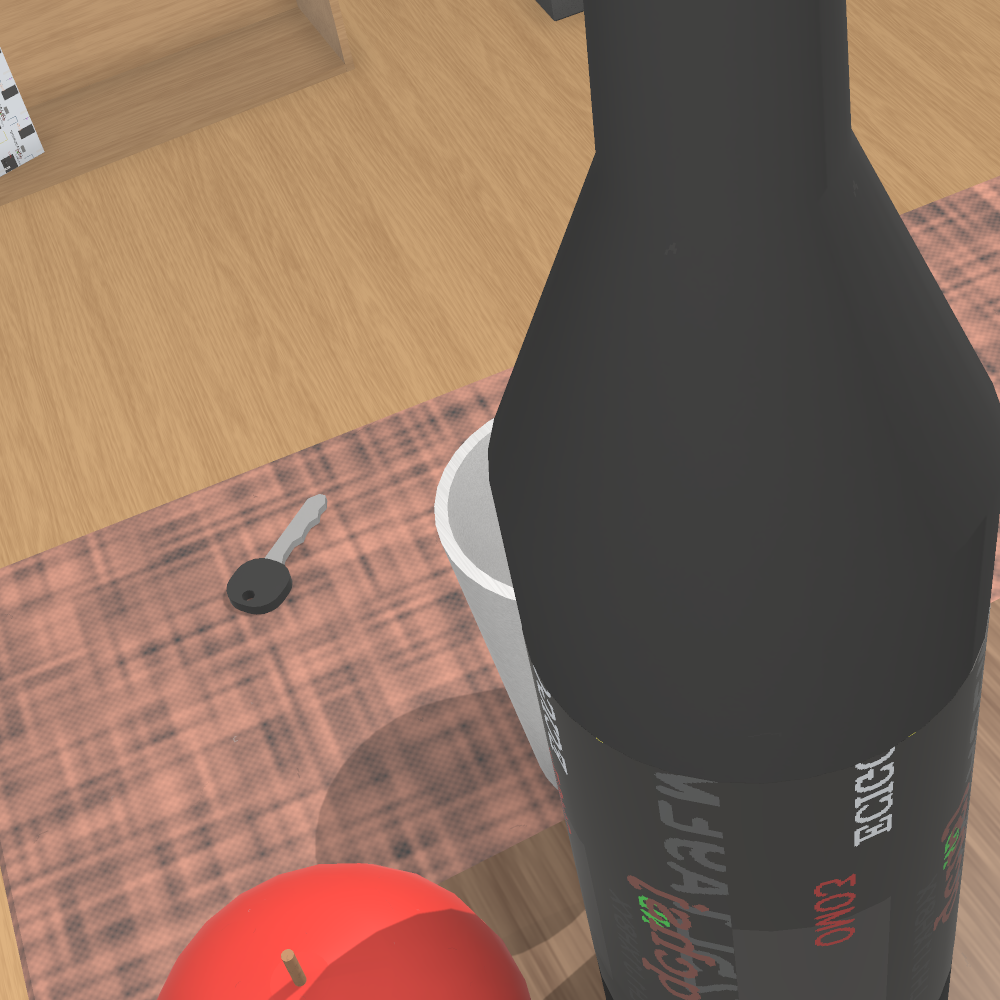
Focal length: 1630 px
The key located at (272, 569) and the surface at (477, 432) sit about 12.8 cm from each other.
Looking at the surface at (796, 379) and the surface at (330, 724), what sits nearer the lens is the surface at (796, 379).
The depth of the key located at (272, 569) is 48.8 cm.
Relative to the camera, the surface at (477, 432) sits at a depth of 38.2 cm.
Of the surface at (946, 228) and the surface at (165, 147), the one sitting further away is the surface at (165, 147).
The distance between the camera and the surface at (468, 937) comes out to 33.0 cm.
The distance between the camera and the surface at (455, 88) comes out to 192.4 cm.
